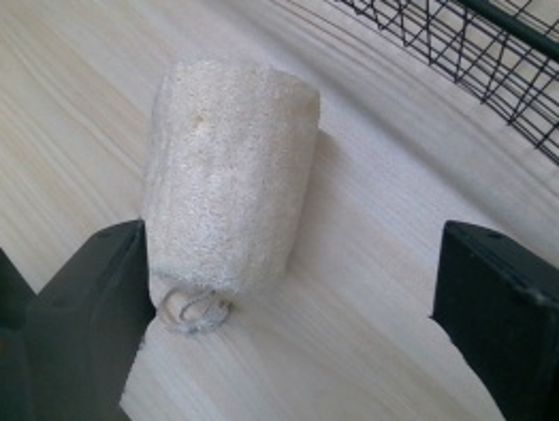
### What's the distance from my viewpoint to the loofah sponge at (x=237, y=110)? Tell me briefly.
The loofah sponge at (x=237, y=110) sits about 0.156 metres away.

### Planning a pinch grasp: is the loofah sponge at (x=237, y=110) narrower than the 0.037 metres finger gap? Reply YES or NO.
NO

